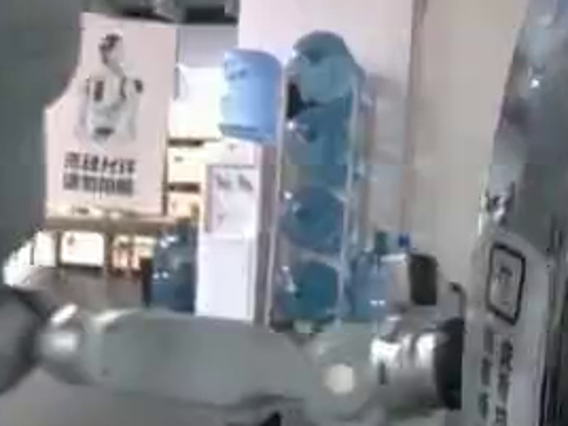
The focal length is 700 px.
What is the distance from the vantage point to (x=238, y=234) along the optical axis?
3.51 m

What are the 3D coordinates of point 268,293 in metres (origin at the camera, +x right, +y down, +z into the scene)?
(-0.068, 0.402, 3.511)

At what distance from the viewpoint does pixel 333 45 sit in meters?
3.51

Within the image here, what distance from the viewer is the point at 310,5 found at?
3.93 m

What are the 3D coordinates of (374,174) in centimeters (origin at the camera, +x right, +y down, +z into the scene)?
(49.9, -20.4, 381.5)

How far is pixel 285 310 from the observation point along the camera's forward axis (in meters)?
3.51

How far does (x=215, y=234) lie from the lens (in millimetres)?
3541

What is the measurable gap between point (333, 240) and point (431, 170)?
2.366ft

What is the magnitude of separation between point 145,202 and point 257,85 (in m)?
0.83

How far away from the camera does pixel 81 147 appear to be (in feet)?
11.70

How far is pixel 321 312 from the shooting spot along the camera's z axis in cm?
347.1

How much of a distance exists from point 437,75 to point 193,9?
7.971 ft

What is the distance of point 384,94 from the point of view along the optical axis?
3.80 m

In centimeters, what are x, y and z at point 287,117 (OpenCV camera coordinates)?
(2.9, -45.8, 349.1)

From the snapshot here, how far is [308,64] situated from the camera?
3473 millimetres

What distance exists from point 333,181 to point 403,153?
53.5cm
